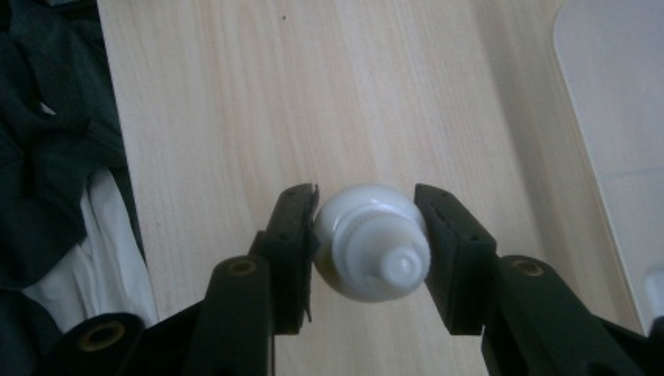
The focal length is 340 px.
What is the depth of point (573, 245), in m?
0.165
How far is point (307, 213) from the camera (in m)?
0.091
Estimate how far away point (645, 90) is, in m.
0.171
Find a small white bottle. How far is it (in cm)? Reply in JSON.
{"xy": [371, 257], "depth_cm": 7.4}
